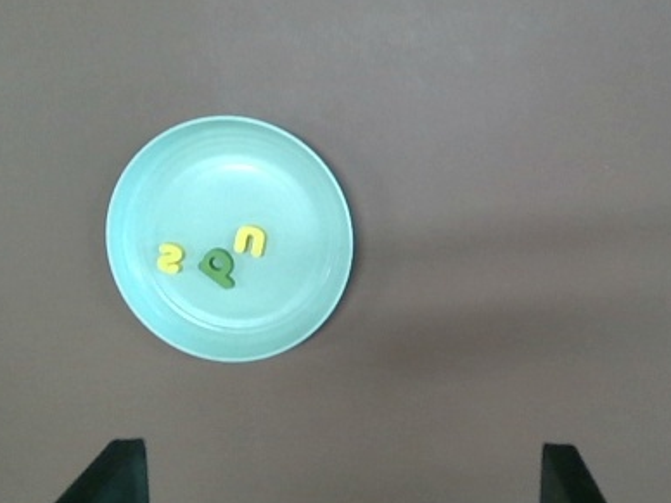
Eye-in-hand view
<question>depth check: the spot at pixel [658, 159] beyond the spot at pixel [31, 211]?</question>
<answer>no</answer>
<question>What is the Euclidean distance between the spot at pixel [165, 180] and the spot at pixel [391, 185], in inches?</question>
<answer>7.3</answer>
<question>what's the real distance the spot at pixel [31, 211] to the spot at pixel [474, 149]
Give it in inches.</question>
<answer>14.8</answer>
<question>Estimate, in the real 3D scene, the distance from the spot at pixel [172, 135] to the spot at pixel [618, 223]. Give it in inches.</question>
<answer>14.3</answer>
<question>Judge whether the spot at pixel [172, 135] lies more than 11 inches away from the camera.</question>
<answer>yes</answer>
